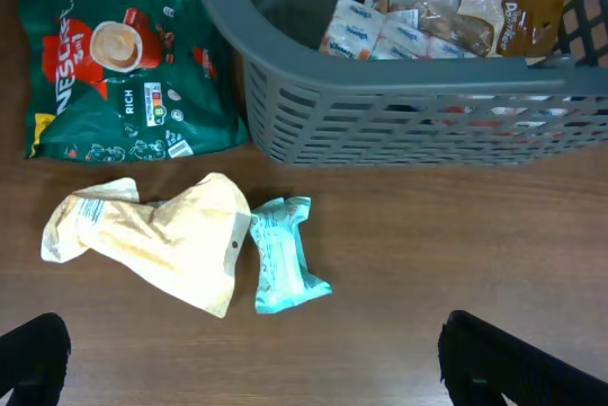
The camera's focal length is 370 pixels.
Q: If the robot clears objects from left to right in the image, which does it pick first, the cream packet at column 170, row 244 or the teal packet at column 283, row 254?
A: the cream packet
Q: If you cut the picture in two and binned the half with the green coffee bag at column 125, row 73, which half, right or left, did you bin?
A: left
Q: If the cream packet at column 170, row 244 were in the middle of the frame, which direction, right or left, would the camera turn to put the teal packet at column 283, row 254 there instead?
A: right
